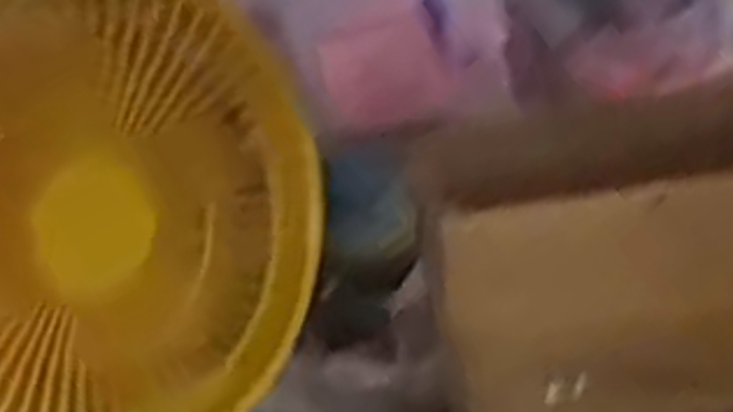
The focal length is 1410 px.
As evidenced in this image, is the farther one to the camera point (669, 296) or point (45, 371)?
point (669, 296)

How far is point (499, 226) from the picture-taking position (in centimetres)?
61.4

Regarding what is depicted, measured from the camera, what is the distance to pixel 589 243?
24.01 inches

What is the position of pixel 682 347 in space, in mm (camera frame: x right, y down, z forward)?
(142, 64, 626)

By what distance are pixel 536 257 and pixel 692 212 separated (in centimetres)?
7.1

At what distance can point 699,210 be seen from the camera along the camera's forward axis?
608mm

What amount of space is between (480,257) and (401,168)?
94.6 centimetres

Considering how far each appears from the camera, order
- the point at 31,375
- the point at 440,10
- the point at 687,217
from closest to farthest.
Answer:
the point at 31,375
the point at 687,217
the point at 440,10

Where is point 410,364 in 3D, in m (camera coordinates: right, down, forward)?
(0.030, 0.107, 0.952)

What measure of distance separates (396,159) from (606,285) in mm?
1000

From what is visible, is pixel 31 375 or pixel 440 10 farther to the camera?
pixel 440 10

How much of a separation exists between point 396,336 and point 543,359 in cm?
36.5

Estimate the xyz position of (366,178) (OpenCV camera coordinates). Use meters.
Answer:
(0.001, -0.031, 1.565)

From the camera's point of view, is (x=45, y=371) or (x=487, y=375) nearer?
(x=45, y=371)

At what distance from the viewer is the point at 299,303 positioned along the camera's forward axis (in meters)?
0.645

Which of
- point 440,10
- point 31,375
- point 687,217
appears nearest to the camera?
point 31,375

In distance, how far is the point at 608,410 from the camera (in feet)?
2.076

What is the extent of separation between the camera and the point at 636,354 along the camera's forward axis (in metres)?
0.626

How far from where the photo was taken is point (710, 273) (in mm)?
617

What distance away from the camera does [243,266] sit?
2.087 ft

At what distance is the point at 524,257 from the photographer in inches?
24.09

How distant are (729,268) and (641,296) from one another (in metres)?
0.041

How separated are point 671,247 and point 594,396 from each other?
0.077m
